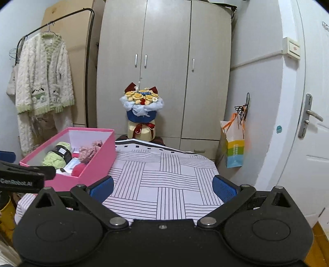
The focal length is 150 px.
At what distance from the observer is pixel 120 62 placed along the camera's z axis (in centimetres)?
103.7

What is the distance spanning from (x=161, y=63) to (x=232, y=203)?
1.17 meters

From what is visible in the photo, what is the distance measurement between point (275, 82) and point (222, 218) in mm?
760

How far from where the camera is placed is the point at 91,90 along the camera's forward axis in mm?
1228

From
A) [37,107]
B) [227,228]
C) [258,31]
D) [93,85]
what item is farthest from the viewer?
[93,85]

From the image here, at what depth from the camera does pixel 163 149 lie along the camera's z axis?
0.72 metres

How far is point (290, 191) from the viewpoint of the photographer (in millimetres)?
646

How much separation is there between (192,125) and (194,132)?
6.4 centimetres

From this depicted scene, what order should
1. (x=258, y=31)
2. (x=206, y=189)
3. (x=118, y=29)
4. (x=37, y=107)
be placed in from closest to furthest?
(x=206, y=189)
(x=258, y=31)
(x=37, y=107)
(x=118, y=29)

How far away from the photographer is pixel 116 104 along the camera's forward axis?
3.805 feet

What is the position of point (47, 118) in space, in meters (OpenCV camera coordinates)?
(-1.165, -0.245, 1.217)

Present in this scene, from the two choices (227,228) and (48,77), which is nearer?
(227,228)

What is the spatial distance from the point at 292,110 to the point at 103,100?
126.6cm

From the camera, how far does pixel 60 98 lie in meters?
1.05

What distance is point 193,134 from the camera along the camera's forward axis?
50.09 inches

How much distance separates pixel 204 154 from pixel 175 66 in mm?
789

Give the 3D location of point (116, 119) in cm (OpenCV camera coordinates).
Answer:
(-37.3, -18.3, 120.8)

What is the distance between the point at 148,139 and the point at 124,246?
102.0 cm

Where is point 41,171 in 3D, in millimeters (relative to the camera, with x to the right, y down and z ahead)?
(-149, 36, 143)

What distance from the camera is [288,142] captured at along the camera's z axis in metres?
0.56

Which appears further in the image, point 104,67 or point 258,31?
point 104,67

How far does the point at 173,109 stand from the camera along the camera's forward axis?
3.902 ft

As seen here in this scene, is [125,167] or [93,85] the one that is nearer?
[125,167]
